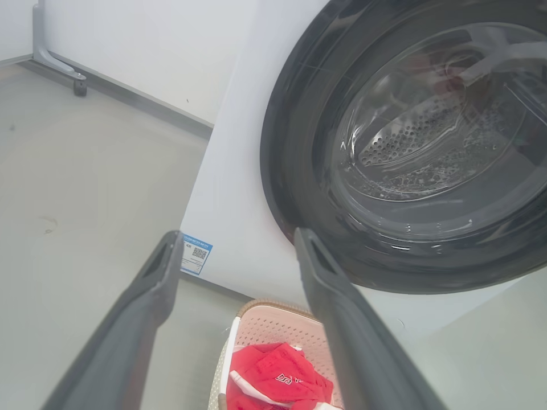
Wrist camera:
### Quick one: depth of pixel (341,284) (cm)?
It's 7.6 cm away.

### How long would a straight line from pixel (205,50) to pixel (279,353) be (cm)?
~95.2 cm

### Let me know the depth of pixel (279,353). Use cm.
Roughly 50.6 cm.

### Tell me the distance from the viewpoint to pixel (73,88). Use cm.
I'd say 99.8 cm.

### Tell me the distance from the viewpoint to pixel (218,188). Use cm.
Roughly 45.1 cm from the viewpoint.

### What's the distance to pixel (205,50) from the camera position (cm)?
Around 95.3 cm.

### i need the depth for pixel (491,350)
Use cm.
Around 93.3 cm.

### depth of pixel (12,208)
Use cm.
I'd say 54.1 cm.

